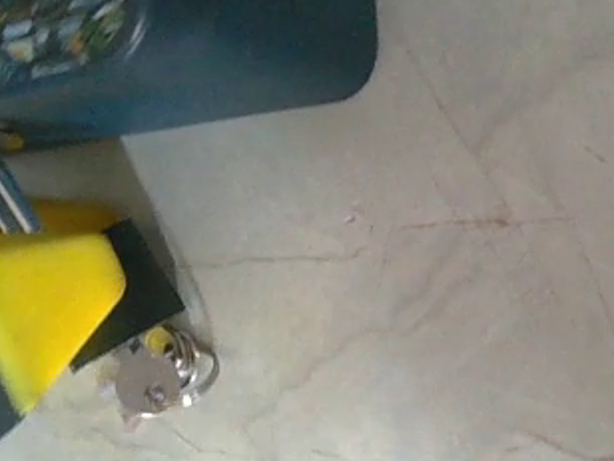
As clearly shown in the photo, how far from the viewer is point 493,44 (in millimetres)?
163

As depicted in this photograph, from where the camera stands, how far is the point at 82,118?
0.172m

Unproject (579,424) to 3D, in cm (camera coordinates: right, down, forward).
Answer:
(5.6, 4.0, 15.7)

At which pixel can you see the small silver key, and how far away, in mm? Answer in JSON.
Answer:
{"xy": [148, 382], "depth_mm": 210}

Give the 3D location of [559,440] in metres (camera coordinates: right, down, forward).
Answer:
(0.053, 0.044, 0.159)

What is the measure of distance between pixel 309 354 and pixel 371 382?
1.8 cm

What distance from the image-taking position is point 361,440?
0.608 ft

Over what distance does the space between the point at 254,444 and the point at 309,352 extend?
32 millimetres

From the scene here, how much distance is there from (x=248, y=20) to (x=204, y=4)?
0.012 m

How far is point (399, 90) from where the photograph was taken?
175 mm

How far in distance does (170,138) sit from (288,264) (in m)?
0.049

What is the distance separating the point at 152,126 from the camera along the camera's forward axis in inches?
7.85

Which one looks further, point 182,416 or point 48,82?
point 182,416

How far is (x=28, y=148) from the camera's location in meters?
0.230

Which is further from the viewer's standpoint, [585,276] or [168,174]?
[168,174]

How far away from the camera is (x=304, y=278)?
7.55 inches

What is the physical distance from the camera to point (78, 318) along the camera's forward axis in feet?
0.574

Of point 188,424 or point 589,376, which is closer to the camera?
point 589,376
